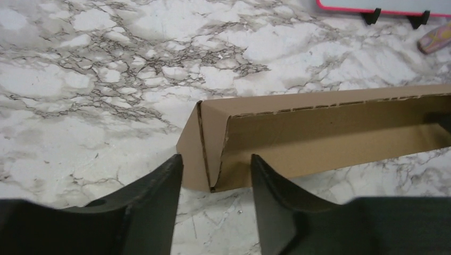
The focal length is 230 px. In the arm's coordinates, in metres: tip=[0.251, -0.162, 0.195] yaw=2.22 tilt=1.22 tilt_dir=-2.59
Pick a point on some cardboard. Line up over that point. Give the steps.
Cardboard: at (318, 132)
Spot straight below the gripper: (214, 160)
Offset right in the picture ~ 0.094 m
Offset up in the picture ~ 0.031 m
Picture right, in the arm's axes = (cos(yaw), sin(yaw)) = (cos(2.22), sin(2.22)) = (-0.605, 0.797)
Picture up, in the arm's axes = (-sin(yaw), cos(yaw)) = (-0.797, -0.605)
Move = offset right * picture right + offset up * picture up = 0.094 * (-0.605, 0.797) + 0.031 * (-0.797, -0.605) = (-0.082, 0.056) m
Goal = tip + move = (0.251, -0.162) + (-0.082, 0.056) = (0.169, -0.106) m
Distance to move = sqrt((-0.082)**2 + 0.056**2) = 0.099 m
Already lined up (within 0.02 m)? 0.099 >= 0.02, so no
